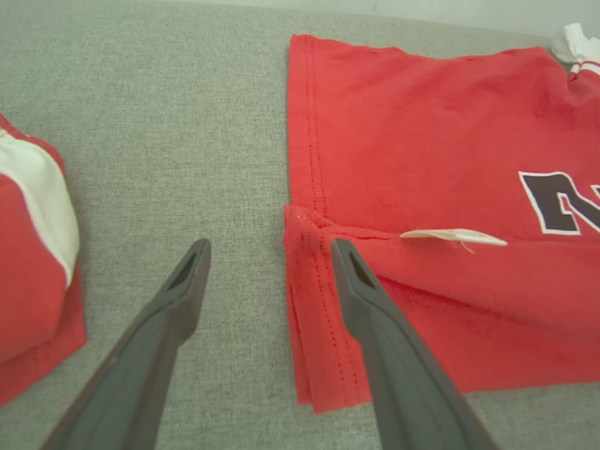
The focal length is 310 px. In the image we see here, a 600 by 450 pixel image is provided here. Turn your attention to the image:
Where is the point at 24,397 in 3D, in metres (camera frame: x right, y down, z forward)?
(-0.106, 0.067, 0.104)

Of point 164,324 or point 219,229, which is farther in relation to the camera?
point 219,229

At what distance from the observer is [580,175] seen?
0.200m

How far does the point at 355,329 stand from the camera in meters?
0.083

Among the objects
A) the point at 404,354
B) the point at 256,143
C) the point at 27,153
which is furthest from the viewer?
the point at 256,143

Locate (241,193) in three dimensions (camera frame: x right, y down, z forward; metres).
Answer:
(-0.030, -0.016, 0.152)

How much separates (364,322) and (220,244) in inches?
3.22

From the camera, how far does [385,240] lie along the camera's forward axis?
13.8cm

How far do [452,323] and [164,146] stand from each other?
0.166m

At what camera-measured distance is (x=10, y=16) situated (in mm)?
199

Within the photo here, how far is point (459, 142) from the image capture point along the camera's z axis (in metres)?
0.191

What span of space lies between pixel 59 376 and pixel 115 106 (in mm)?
141

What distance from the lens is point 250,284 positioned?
13.5 centimetres

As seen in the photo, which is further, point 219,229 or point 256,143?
point 256,143

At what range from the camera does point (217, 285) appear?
0.132 meters

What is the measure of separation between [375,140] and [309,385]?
13.2 centimetres

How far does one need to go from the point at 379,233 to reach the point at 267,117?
0.094 meters

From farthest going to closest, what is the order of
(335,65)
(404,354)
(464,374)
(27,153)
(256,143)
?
(335,65) > (256,143) > (464,374) > (27,153) > (404,354)

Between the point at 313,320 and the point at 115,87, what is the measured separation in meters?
0.176

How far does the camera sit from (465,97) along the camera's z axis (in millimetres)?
209

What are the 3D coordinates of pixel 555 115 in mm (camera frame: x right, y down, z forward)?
(175, -75, 218)

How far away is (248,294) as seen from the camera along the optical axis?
0.133 metres
